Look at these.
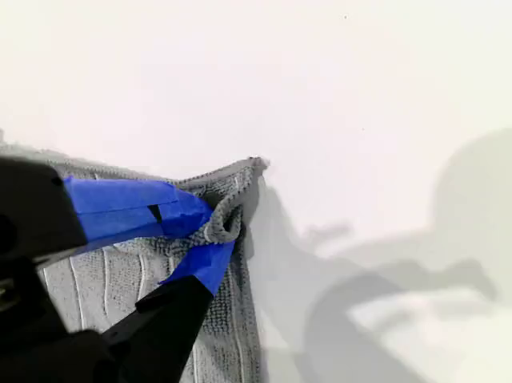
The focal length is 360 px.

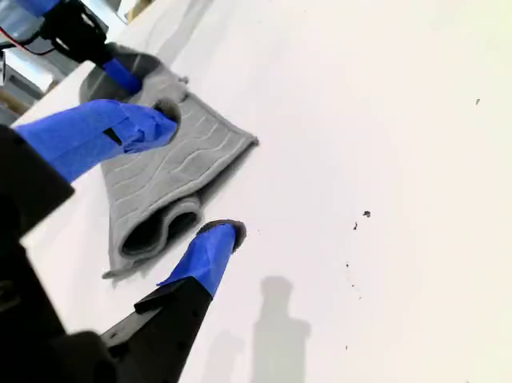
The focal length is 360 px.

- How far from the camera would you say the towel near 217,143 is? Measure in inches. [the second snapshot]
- approximately 11.7 in
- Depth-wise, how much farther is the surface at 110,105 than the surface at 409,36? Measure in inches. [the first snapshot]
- approximately 2.0 in
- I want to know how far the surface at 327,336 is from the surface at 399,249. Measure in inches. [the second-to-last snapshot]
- approximately 2.0 in
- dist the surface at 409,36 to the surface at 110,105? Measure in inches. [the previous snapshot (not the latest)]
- approximately 4.7 in
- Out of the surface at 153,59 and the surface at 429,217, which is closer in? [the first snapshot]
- the surface at 429,217
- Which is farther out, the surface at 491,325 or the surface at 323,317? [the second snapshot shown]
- the surface at 323,317
